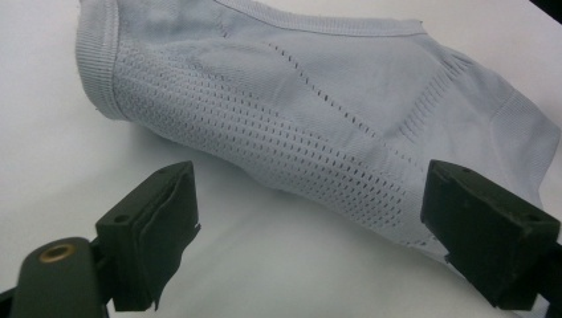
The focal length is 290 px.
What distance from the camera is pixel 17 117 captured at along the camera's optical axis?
15.9 cm

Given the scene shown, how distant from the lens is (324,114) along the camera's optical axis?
13.1cm

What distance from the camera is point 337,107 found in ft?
0.449

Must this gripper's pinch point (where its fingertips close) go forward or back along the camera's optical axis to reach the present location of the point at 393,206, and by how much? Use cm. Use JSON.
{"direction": "forward", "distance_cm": 2.2}

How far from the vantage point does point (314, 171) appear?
13.8cm

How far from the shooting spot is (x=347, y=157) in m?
0.137

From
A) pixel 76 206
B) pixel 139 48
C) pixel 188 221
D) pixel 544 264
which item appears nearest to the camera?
pixel 544 264

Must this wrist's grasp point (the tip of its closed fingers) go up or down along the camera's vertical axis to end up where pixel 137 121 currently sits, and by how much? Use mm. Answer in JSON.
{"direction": "up", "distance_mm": 25}

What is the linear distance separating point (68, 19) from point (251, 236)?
0.195 m

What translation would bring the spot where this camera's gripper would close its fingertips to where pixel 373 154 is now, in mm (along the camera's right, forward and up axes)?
(34, 23, 10)

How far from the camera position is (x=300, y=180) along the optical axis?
0.141 m

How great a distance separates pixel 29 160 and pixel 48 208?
0.030 m

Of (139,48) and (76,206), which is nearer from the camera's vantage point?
(139,48)

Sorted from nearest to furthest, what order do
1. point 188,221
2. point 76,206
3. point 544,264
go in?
1. point 544,264
2. point 188,221
3. point 76,206

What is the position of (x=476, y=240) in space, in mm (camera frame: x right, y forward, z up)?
(50, 72, -21)

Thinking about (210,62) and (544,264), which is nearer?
(544,264)

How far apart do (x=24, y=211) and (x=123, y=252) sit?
11.8 cm

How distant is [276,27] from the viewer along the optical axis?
0.165 meters

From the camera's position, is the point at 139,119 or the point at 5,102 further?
the point at 5,102

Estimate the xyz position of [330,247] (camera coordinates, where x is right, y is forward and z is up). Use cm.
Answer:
(2.9, 16.6, -5.1)

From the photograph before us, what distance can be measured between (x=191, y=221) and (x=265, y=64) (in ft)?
0.261

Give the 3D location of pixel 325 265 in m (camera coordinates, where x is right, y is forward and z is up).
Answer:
(0.025, 0.161, -0.060)

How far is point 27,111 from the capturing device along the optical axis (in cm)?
16.1

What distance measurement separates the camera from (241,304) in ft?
0.466

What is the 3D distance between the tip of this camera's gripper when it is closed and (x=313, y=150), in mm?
25

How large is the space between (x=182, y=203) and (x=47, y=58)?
17.0 centimetres

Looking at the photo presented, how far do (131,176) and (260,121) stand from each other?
8.2cm
